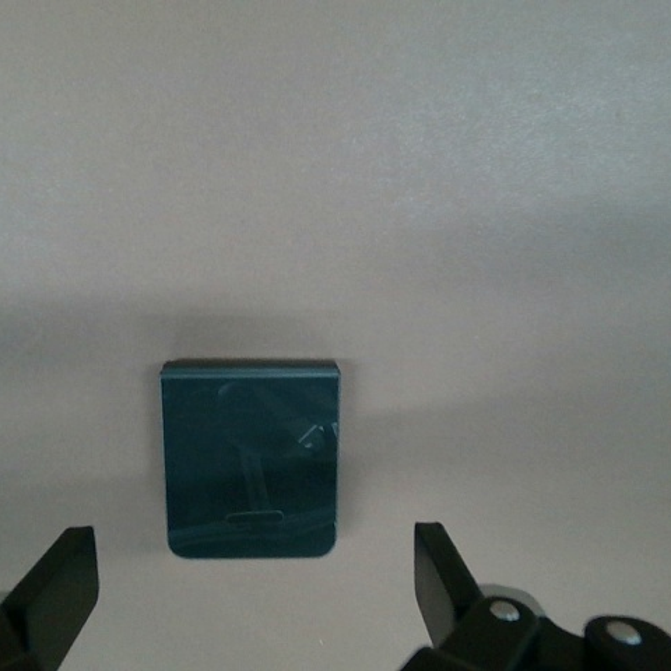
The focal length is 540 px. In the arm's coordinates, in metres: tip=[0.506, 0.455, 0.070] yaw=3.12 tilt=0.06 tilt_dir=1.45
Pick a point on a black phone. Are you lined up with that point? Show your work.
Black phone: pixel (249, 459)
Going straight down, the gripper lands at: (263, 466)
Offset right in the image ≈ -0.005 m
Offset up in the image ≈ 0.003 m
Image right, in the arm's axes = (cos(yaw), sin(yaw)) = (cos(3.12), sin(3.12)) = (-1.000, 0.022)
Image up, in the arm's axes = (-sin(yaw), cos(yaw)) = (-0.022, -1.000)
Move = offset right × image right + offset up × image up = -0.005 × (-1.000, 0.022) + 0.003 × (-0.022, -1.000) = (0.005, -0.003) m
Goal = tip + move = (0.506, 0.455) + (0.005, -0.003) = (0.511, 0.452) m
Length of the move = √(0.005² + (-0.003)²) = 0.006 m
Lined up (within 0.02 m)? 0.006 < 0.02, so yes
